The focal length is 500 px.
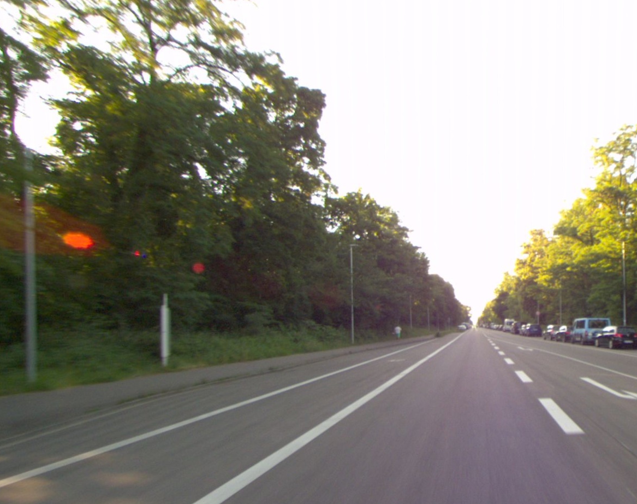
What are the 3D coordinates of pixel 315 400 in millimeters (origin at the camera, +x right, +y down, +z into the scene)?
(-25, 3476, 11822)

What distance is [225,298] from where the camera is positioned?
36670 millimetres

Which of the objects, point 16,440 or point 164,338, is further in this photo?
point 164,338

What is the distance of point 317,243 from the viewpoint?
38.8 metres

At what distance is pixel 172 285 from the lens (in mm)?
27356

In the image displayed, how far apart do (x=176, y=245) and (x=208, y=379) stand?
2067 centimetres

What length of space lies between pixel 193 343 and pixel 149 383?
780cm

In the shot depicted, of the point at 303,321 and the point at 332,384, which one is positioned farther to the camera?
the point at 303,321

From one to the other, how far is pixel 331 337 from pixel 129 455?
103 feet

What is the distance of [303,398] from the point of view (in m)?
12.6

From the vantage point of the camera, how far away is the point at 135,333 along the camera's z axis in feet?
74.9

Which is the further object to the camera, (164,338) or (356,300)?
(356,300)

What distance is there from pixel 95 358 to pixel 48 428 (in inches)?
368

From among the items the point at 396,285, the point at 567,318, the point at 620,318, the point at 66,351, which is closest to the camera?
the point at 66,351

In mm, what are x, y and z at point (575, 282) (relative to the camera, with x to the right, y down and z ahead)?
(31884, 3199, 56582)

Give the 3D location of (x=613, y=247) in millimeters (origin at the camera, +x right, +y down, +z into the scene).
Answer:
(25650, -897, 39073)

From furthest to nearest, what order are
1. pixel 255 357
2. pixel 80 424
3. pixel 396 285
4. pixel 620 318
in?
pixel 396 285
pixel 620 318
pixel 255 357
pixel 80 424

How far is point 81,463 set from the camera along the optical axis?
7.72m

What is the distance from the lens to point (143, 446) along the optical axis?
8612 millimetres

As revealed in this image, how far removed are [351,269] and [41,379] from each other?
105 feet

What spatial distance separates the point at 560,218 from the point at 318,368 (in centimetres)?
5814

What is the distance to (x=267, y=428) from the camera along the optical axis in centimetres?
902

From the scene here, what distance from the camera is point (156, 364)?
2163 cm
